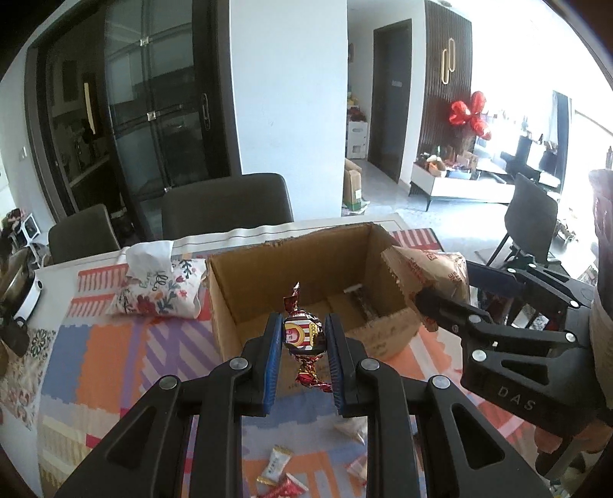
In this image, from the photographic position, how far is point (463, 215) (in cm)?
208.0

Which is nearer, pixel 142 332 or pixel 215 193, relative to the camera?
pixel 142 332

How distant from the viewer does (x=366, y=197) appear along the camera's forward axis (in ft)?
7.66

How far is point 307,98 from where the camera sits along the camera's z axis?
1.02m

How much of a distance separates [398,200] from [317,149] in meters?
1.39

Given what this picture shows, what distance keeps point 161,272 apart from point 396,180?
2.87 m

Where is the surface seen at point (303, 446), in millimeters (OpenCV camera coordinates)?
(0, 232, 228)

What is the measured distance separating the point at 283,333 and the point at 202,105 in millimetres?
1356

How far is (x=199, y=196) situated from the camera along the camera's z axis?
582 millimetres

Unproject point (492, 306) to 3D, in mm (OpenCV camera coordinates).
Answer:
(489, 119, 457)

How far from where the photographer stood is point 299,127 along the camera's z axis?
1118 mm

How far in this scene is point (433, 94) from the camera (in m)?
1.62

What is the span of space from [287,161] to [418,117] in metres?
1.67

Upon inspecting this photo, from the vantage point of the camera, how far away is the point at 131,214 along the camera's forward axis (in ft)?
4.22

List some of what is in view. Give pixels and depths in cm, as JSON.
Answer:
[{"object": "open cardboard box", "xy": [245, 291], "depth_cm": 32.0}, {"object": "red twist-wrapped candy", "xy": [304, 333], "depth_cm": 11.1}, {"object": "floral tissue pouch", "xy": [161, 291], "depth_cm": 35.3}]

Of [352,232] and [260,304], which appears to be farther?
[260,304]

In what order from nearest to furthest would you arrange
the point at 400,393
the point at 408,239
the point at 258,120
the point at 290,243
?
the point at 400,393 < the point at 290,243 < the point at 408,239 < the point at 258,120

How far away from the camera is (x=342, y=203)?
1.59 m
